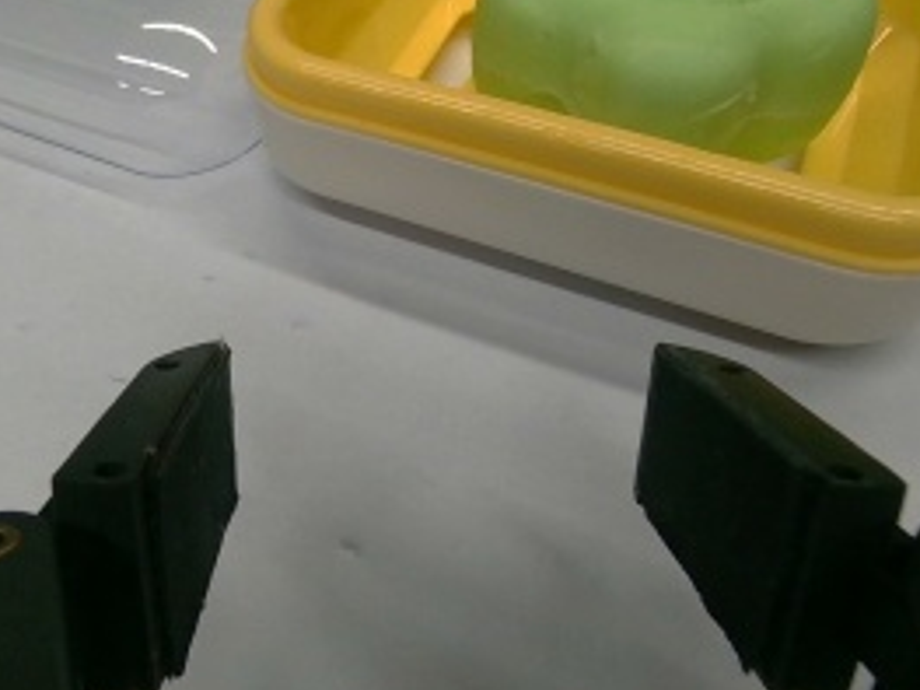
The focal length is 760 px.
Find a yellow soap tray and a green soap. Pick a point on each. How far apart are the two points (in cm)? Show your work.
Yellow soap tray: at (813, 246), depth ≈ 10.9 cm
Green soap: at (697, 47), depth ≈ 11.3 cm
Difference in the image plane ≈ 3.4 cm
Depth difference = 11.3 - 10.9 = 0.4 cm
Distance = sqrt(difference in the image plane^2 + depth difference^2) = sqrt(3.4^2 + 0.4^2) = 3.4 cm
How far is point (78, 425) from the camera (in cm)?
13.7
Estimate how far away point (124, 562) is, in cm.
6.8
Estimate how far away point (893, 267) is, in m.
0.108
